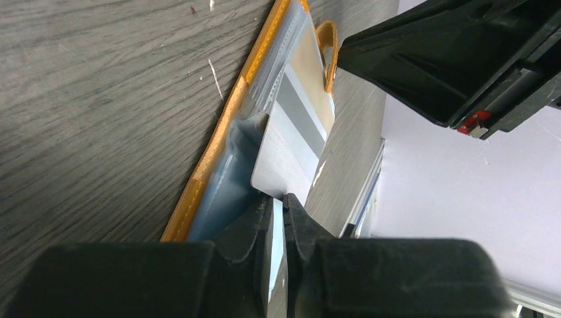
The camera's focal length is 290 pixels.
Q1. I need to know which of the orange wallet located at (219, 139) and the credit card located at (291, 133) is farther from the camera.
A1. the credit card

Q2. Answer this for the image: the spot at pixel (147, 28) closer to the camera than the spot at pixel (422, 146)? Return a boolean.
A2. true

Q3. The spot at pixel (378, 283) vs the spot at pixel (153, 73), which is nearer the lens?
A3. the spot at pixel (378, 283)

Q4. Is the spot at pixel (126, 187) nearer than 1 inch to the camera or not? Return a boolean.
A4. false

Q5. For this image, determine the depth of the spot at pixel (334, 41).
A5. 6.7 inches

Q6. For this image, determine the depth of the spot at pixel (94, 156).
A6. 2.8 inches

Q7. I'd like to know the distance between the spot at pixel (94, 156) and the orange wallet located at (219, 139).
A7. 1.8 inches

